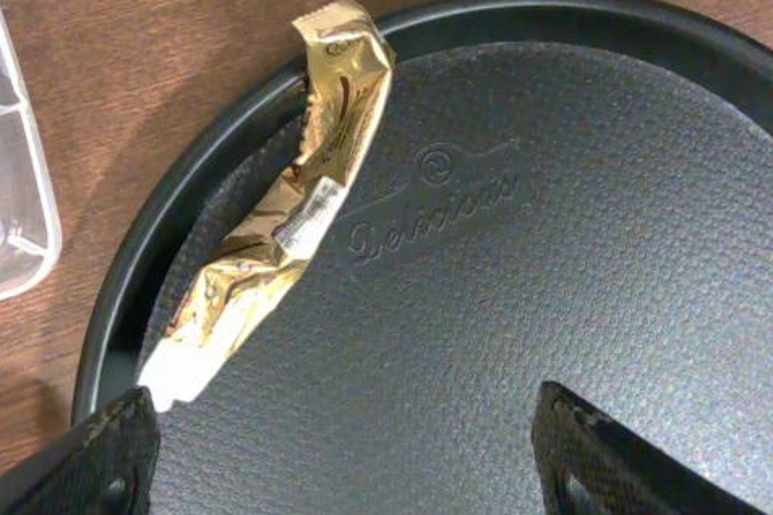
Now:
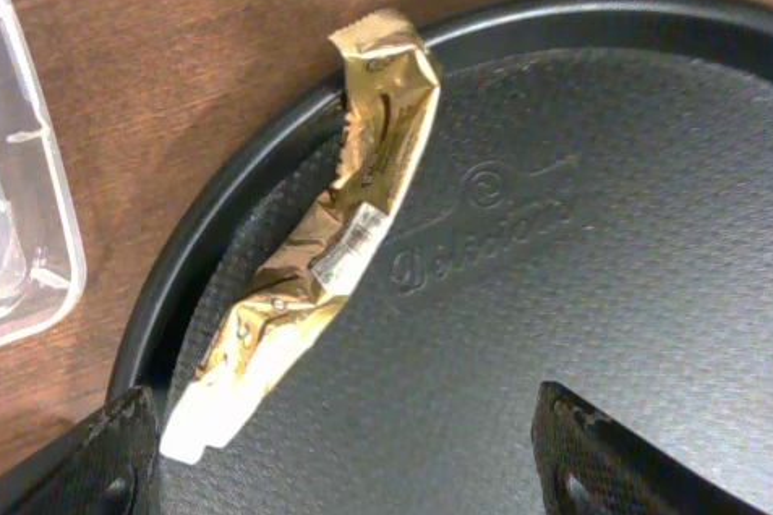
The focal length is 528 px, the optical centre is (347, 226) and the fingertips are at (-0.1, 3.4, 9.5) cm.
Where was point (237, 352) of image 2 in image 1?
[205, 310]
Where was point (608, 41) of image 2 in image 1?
[548, 36]
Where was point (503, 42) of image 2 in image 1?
[452, 34]
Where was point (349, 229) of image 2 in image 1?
[310, 200]
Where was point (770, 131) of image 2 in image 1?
[687, 121]
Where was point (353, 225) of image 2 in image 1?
[313, 196]
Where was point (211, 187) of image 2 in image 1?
[181, 161]
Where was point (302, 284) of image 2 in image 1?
[266, 249]
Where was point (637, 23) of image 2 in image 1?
[572, 21]
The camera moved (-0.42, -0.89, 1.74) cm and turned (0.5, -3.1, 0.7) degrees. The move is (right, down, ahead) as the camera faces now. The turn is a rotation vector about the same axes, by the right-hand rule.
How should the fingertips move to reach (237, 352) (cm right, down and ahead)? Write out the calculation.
Same point in image 1: (205, 310)
Lens distortion: small
With the camera's turn undone = (205, 310) rotated by (-0.5, 3.1, -0.7) degrees = (236, 315)
Parallax in y = 315 - 352 = -37 px
Pixels from centre = 315 - 226 = 89 px
Depth = (focal length * move down - pixels from centre * move ahead) / parallax = (528 * (-0.89) - 89 * 1.74) / (-37) = (-469.92 - 154.86) / (-37) = -624.78 / (-37) = 16.9 cm
Right of the camera = (x - centre x) * depth / focal length = (237 - 347) * 16.9 / 528 = -3.5 cm
Down from the camera = (y - centre y) * depth / focal length = (352 - 226) * 16.9 / 528 = 4.0 cm
From the fingertips = (right, down, depth) - fingertips = (-3.5, 4.0, 16.9) - (-0.1, 3.4, 9.5) = (-3.4, 0.6, 7.4) cm
Would closing now pinch that exact spot? no
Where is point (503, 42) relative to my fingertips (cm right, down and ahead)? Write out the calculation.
Same point in image 1: (452, 34)
Lens distortion: small
With the camera's turn undone = (452, 34) rotated by (-0.5, 3.1, -0.7) degrees = (479, 35)
Parallax in x = 479 - 503 = -24 px
Pixels from centre = 479 - 347 = 132 px
Depth = (focal length * move right - pixels from centre * move ahead) / parallax = (528 * (-0.42) - 132 * 1.74) / (-24) = (-221.76 - 229.68) / (-24) = -451.44 / (-24) = 18.8 cm
Right of the camera = (x - centre x) * depth / focal length = (503 - 347) * 18.8 / 528 = 5.6 cm
Down from the camera = (y - centre y) * depth / focal length = (42 - 226) * 18.8 / 528 = -6.6 cm
From the fingertips = (right, down, depth) - fingertips = (5.6, -6.6, 18.8) - (-0.1, 3.4, 9.5) = (5.7, -10.0, 9.3) cm
Would closing now pinch that exact spot? no
